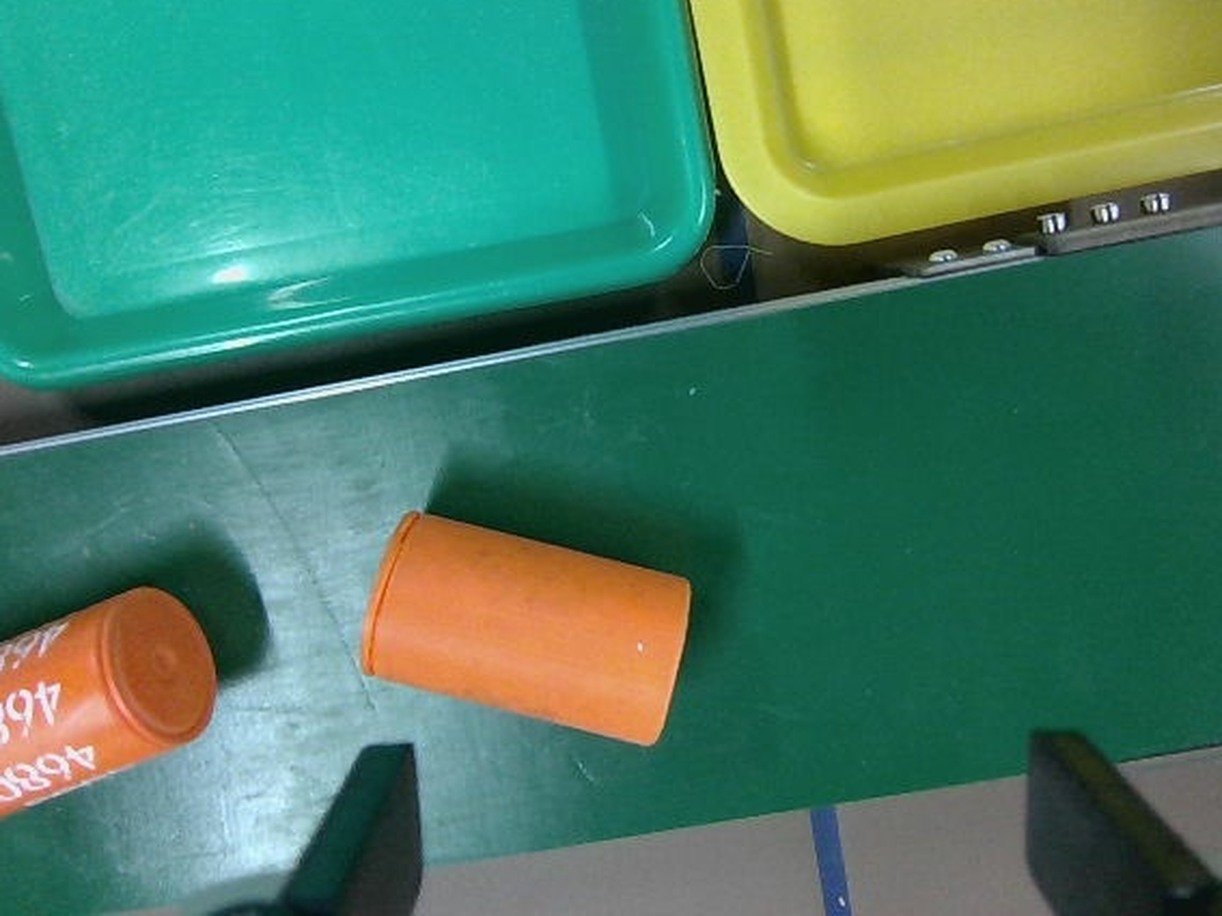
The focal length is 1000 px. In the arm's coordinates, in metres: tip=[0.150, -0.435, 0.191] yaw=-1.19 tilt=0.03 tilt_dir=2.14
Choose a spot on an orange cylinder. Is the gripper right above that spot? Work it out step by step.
Orange cylinder: pixel (100, 690)
Spot straight below the gripper: (700, 551)
Error right in the picture ~ -0.155 m
Error up in the picture ~ -0.025 m
Picture right, in the arm's axes = (cos(yaw), sin(yaw)) = (cos(-1.19), sin(-1.19)) = (0.372, -0.928)
Picture up, in the arm's axes = (-sin(yaw), cos(yaw)) = (0.928, 0.372)
Move = error right * picture right + error up * picture up = -0.155 * (0.372, -0.928) + (-0.025) * (0.928, 0.372) = (-0.081, 0.135) m
Goal = tip + move = (0.150, -0.435) + (-0.081, 0.135) = (0.069, -0.300) m
Length of the move = sqrt((-0.081)**2 + 0.135**2) = 0.157 m
Lined up (within 0.02 m)? 0.157 >= 0.02, so no
